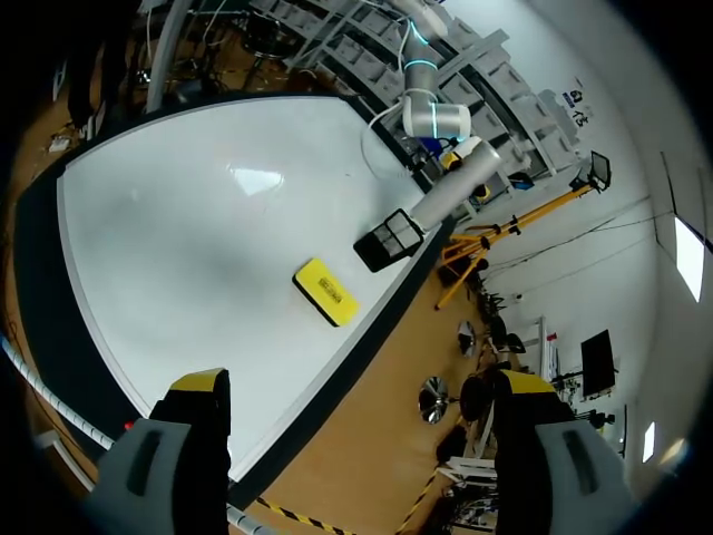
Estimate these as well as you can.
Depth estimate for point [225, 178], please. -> approx. 33.0 cm
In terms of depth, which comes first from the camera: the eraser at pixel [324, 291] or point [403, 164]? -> the eraser at pixel [324, 291]
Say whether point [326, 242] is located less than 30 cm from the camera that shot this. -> nope
